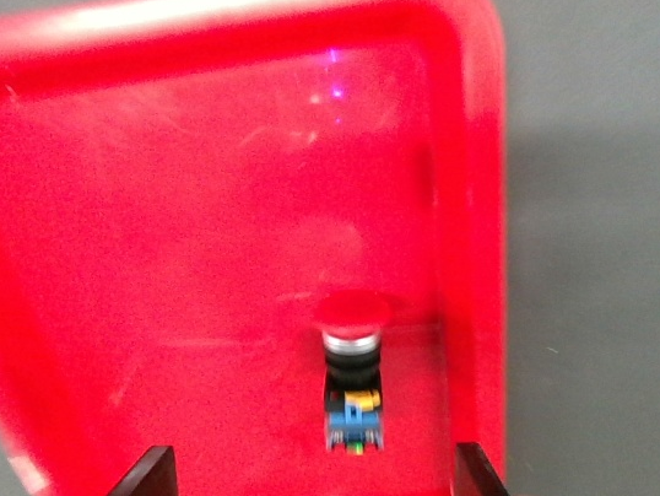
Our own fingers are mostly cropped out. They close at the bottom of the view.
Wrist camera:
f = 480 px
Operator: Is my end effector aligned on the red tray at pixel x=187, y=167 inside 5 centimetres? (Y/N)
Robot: N
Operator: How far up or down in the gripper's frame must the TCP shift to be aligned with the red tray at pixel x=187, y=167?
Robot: up: 11.6 centimetres
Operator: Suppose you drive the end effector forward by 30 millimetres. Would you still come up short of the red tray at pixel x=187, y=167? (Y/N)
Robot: Y
